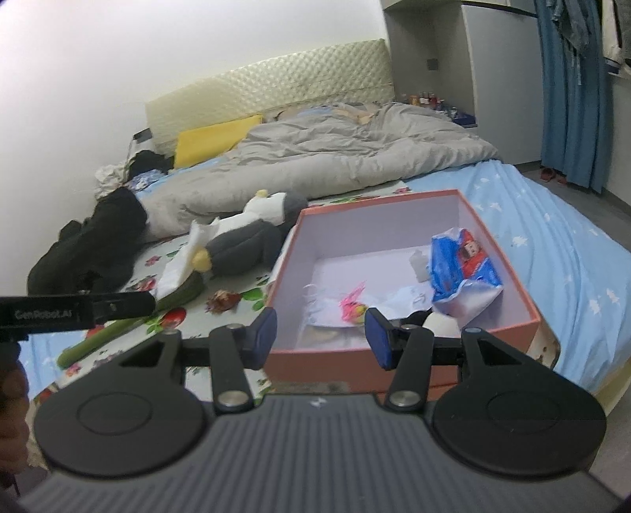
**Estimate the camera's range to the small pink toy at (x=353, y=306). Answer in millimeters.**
Approximately 420 millimeters

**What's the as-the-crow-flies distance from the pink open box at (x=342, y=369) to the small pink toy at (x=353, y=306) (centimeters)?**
Approximately 14.8 centimeters

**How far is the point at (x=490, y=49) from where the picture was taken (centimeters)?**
Approximately 132.4 centimeters

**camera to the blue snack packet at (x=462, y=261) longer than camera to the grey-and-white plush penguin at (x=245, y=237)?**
Nope

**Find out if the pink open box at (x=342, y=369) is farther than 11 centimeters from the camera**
Yep

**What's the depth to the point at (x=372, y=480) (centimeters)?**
Approximately 3.8 centimeters

